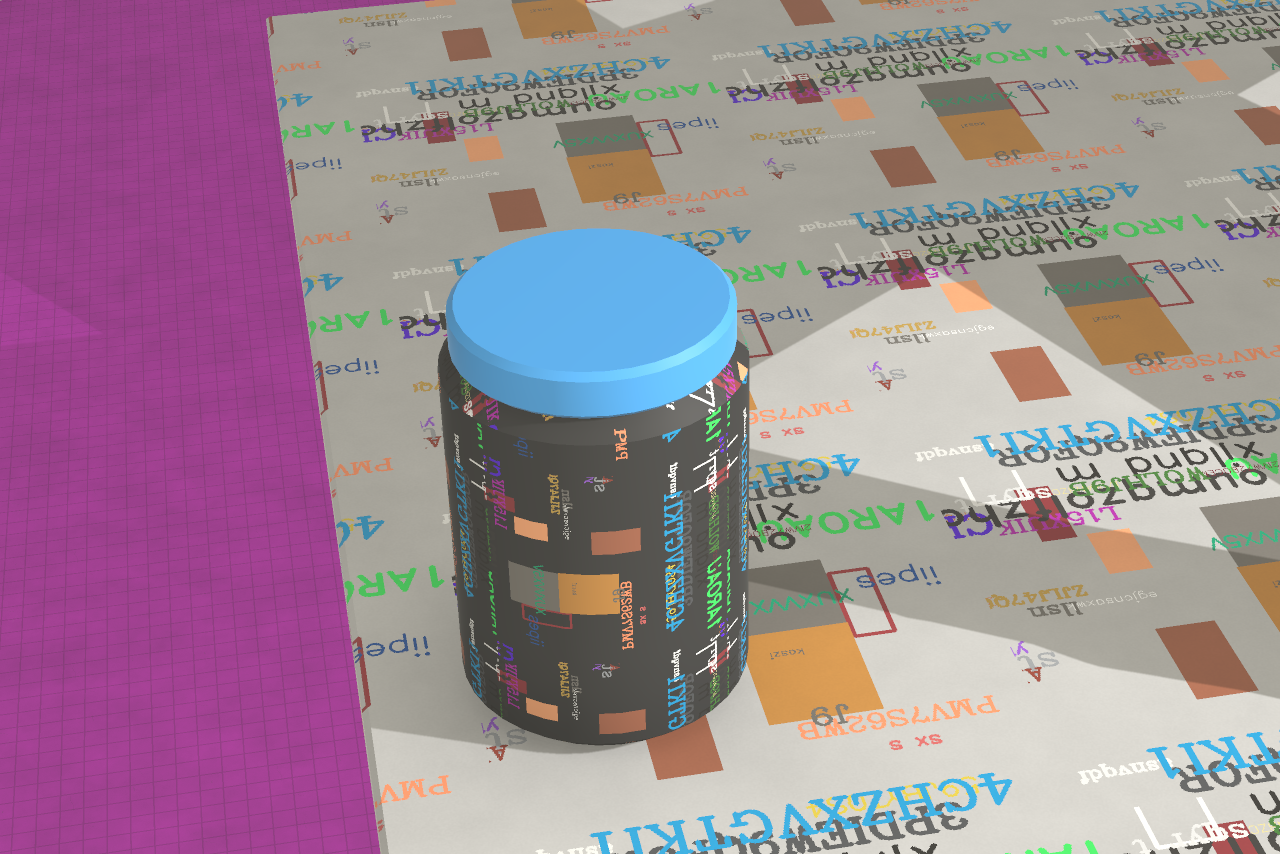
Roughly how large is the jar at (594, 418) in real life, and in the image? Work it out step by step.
True size ≈ 15.2 cm
Edges: (594, 228), (594, 744)
Size in the image = 744 - 228 = 516 px
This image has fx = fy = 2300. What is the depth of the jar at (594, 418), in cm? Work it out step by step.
Depth = focal length · true size / size in the image = 2300 · 15.2 / 516 = 67.8 cm
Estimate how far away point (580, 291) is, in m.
0.648
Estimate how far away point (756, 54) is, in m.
1.083
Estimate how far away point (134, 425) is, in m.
2.469
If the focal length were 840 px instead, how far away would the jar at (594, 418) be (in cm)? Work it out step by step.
Depth = focal length · true size / size in the image = 840 · 15.2 / 516 = 24.7 cm
